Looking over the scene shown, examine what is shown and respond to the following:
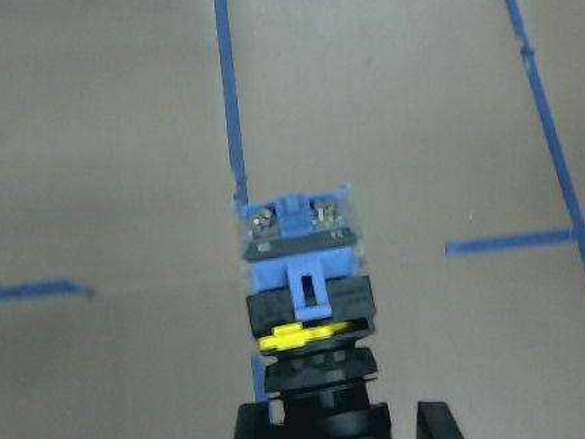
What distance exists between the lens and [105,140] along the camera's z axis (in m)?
0.472

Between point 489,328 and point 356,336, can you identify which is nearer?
point 356,336

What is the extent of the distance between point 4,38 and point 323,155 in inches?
10.39

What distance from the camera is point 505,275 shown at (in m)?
0.460

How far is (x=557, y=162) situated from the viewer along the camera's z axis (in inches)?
19.37

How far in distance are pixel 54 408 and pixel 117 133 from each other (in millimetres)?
199

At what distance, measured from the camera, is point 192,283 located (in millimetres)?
438

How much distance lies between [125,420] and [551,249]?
1.065 feet

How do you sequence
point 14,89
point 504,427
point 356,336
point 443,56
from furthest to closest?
point 443,56, point 14,89, point 504,427, point 356,336

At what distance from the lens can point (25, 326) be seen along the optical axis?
419 mm

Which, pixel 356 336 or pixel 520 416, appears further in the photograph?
pixel 520 416

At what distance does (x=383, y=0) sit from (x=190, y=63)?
0.169 metres

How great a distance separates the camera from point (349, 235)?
15.3cm

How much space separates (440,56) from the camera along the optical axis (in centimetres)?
51.1

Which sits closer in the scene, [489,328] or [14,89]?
[489,328]

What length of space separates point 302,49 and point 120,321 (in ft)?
0.830

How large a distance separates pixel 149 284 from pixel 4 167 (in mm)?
140

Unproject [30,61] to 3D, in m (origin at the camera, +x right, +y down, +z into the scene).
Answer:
(-0.202, -0.122, 0.485)

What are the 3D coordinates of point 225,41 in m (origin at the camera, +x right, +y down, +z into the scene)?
(-0.053, -0.142, 0.502)

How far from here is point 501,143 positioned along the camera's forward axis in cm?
49.3

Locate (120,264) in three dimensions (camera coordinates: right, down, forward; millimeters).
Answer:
(-120, 31, 441)

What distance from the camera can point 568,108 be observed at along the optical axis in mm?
506

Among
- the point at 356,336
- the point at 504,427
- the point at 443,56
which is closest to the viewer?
the point at 356,336
